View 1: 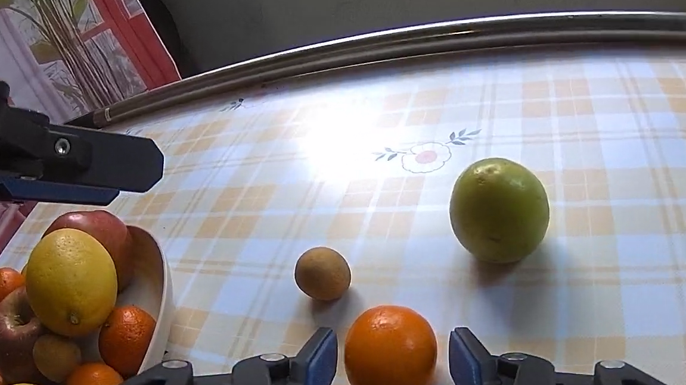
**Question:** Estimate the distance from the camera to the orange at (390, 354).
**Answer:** 135 mm

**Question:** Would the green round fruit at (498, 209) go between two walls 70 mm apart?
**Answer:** Yes

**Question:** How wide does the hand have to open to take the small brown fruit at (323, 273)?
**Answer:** 28 mm

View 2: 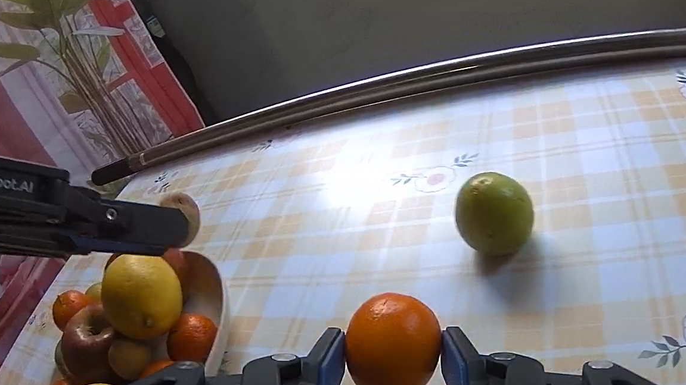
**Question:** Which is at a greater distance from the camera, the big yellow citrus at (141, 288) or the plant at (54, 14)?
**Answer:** The plant

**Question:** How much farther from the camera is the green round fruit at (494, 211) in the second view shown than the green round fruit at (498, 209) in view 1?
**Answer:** 51 mm

